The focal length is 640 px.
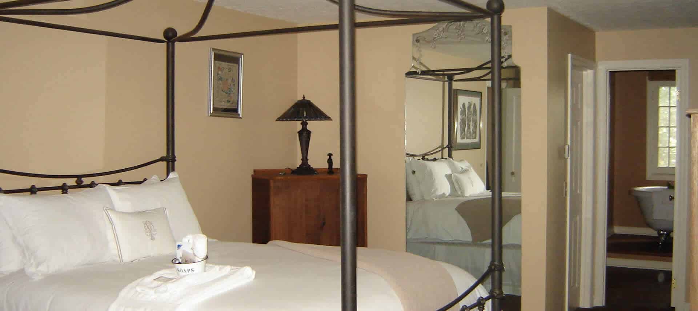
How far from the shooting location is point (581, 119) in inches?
205

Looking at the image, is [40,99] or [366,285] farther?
[40,99]

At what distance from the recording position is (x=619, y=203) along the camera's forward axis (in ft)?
26.1

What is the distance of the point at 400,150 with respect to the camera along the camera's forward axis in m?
4.84

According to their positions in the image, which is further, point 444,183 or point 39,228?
point 444,183

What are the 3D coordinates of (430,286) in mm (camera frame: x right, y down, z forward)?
(344, 548, 2697)

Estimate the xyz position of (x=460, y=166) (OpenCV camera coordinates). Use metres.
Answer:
(0.80, 0.08, 4.62)

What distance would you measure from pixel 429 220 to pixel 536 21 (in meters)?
1.59

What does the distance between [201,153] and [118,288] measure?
5.82 ft

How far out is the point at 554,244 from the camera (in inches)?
181

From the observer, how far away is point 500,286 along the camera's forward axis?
9.42 ft

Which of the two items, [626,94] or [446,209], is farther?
[626,94]

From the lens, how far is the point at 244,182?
4582 mm

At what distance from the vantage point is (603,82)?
5305mm

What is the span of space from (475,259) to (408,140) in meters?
0.99

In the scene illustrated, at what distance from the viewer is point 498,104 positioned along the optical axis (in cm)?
279

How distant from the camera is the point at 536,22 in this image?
4363mm

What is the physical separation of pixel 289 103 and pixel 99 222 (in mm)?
2278

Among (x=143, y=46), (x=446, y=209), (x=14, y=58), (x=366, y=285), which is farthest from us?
(x=446, y=209)

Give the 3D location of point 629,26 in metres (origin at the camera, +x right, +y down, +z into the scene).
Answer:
(2.19, -1.01, 5.02)

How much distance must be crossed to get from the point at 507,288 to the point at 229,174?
2106 millimetres

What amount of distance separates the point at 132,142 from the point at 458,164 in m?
2.24

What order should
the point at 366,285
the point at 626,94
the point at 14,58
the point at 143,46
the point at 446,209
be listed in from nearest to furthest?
the point at 366,285, the point at 14,58, the point at 143,46, the point at 446,209, the point at 626,94
